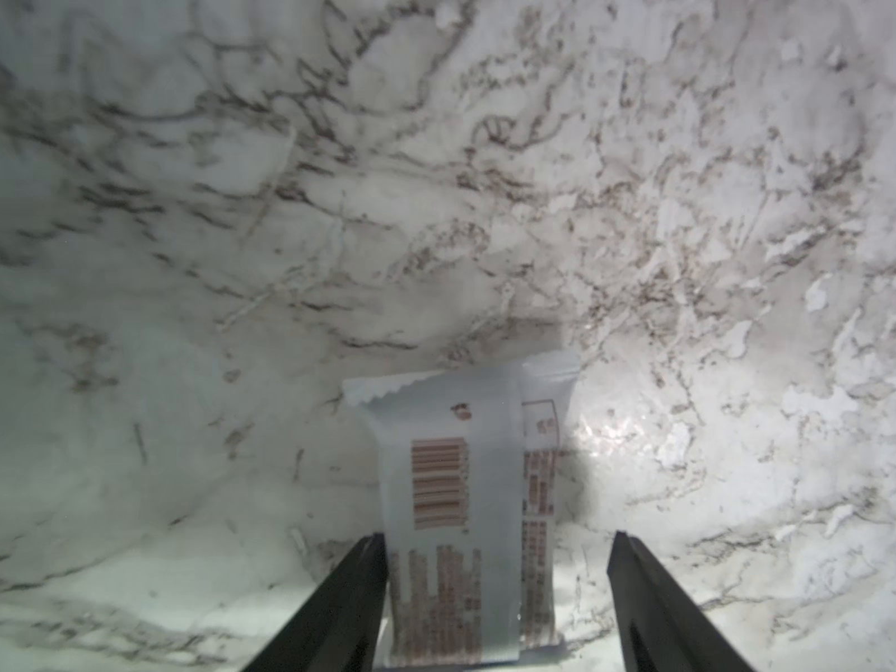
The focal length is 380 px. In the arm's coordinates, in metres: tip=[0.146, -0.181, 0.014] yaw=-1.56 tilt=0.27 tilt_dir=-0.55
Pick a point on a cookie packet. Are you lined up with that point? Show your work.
Cookie packet: at (455, 513)
Spot straight below the gripper: (493, 554)
Gap right in the picture ≈ -0.009 m
Gap up in the picture ≈ 0.019 m
Picture right, in the arm's axes = (cos(yaw), sin(yaw)) = (cos(-1.56), sin(-1.56)) = (0.011, -1.000)
Picture up, in the arm's axes = (-sin(yaw), cos(yaw)) = (1.000, 0.011)
Move = gap right × picture right + gap up × picture up = -0.009 × (0.011, -1.000) + 0.019 × (1.000, 0.011) = (0.019, 0.009) m
Target = tip + move = (0.146, -0.181) + (0.019, 0.009) = (0.165, -0.172) m
Length of the move = √(0.019² + 0.009²) = 0.021 m
Lined up (within 0.02 m)? 0.021 ≥ 0.02, so no
